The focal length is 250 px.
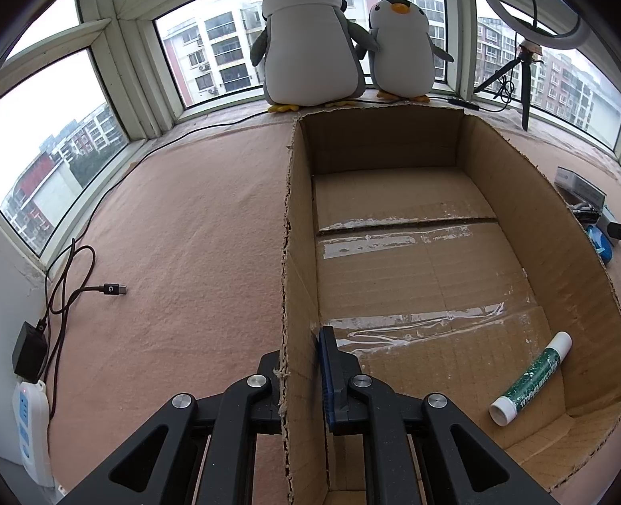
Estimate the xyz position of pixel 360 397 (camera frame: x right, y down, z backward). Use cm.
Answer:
(1.7, 4.7, -7.0)

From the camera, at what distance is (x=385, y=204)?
189 millimetres

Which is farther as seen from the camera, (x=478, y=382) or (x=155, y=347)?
(x=155, y=347)

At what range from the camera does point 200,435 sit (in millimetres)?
58

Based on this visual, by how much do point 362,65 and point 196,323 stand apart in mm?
538

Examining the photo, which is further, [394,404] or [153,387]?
[153,387]

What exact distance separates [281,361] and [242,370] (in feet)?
0.240

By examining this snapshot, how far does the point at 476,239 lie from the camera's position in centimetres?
15.6

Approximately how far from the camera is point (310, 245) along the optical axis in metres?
0.156

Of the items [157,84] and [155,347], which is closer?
[155,347]

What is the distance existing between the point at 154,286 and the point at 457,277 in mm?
231

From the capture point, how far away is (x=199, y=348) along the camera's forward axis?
0.138 m

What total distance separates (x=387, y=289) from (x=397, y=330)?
0.089 feet

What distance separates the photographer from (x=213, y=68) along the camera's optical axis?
1.452 ft

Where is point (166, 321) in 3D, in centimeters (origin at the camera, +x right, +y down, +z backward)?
(-10.6, 4.9, -15.4)

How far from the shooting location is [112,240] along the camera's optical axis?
0.766ft

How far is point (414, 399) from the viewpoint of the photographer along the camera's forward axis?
0.225 ft
